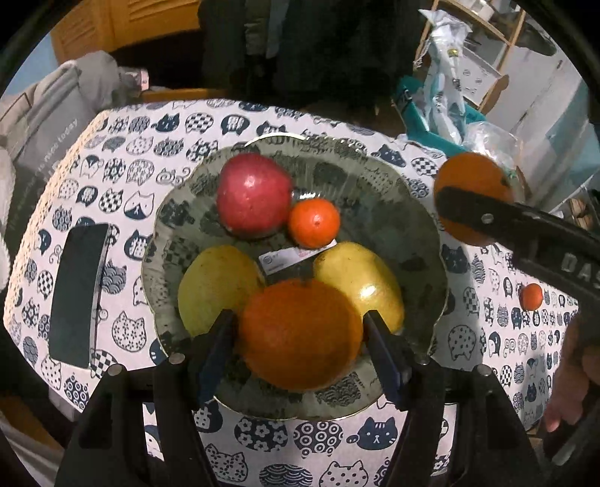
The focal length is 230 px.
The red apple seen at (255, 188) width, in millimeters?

58 mm

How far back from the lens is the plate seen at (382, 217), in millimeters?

222 mm

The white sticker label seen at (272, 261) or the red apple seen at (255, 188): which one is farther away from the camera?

The white sticker label

